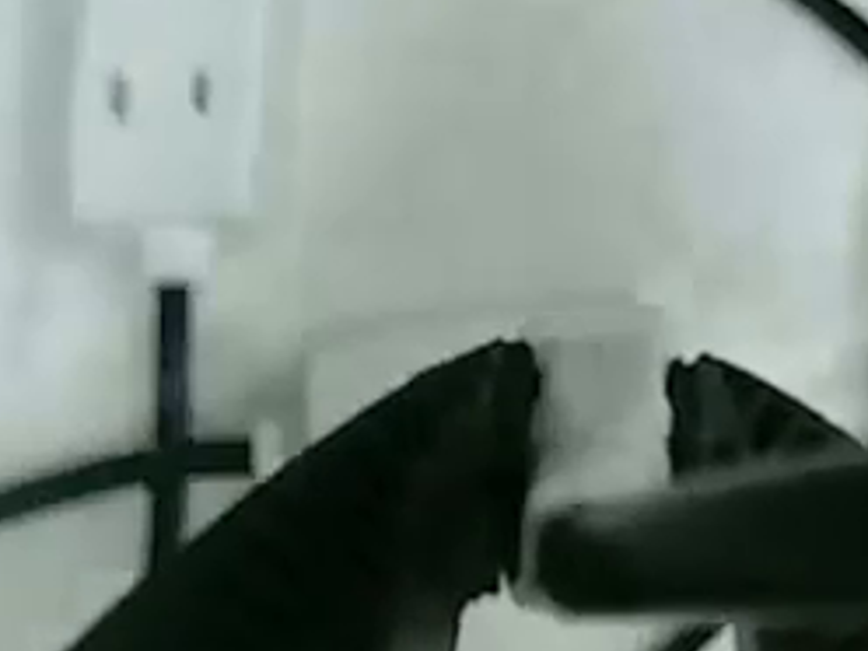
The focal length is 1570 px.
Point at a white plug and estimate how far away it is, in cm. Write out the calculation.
Location: (173, 50)
Edges: (74, 82), (265, 104)
Size in pixels = √((265 - 74)² + (104 - 82)²) = 192 px
True size ≈ 2.9 cm
Depth = focal length · true size / size in pixels = 1570 · 2.9 / 192 = 23.7 cm
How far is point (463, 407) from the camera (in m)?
0.126
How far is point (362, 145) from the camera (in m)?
0.236
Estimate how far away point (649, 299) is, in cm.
22.5
